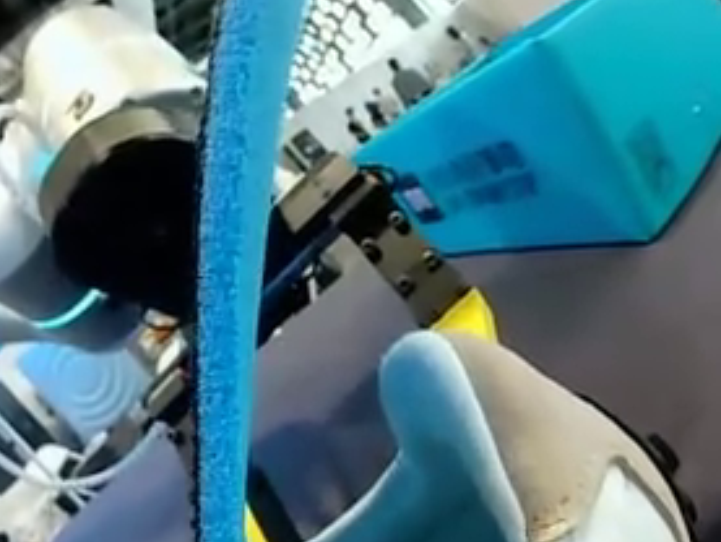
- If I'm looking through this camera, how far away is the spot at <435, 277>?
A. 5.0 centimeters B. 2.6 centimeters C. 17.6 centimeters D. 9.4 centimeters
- C
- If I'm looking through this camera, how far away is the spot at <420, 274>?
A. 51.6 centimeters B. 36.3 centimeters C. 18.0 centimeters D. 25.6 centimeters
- C
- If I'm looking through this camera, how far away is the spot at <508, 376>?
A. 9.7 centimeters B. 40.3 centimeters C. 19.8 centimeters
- A
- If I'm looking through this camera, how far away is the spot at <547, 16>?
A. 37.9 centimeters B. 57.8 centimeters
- B
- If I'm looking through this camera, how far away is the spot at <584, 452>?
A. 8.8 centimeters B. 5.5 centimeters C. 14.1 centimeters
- A
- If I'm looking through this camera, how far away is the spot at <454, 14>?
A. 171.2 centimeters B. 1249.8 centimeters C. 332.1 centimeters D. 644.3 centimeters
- D
